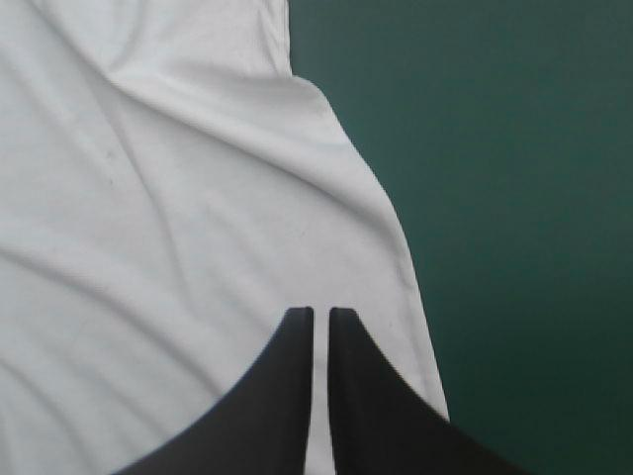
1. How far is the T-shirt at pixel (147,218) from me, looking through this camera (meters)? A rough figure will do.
0.28 meters.
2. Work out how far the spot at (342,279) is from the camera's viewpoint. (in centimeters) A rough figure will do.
28 centimeters.
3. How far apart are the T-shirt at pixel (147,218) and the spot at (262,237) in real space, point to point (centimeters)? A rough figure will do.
7 centimeters.
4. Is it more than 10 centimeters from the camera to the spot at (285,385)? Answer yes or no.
No.
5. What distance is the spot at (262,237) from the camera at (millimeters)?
279 millimeters.
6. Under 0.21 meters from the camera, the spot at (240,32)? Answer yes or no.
No.
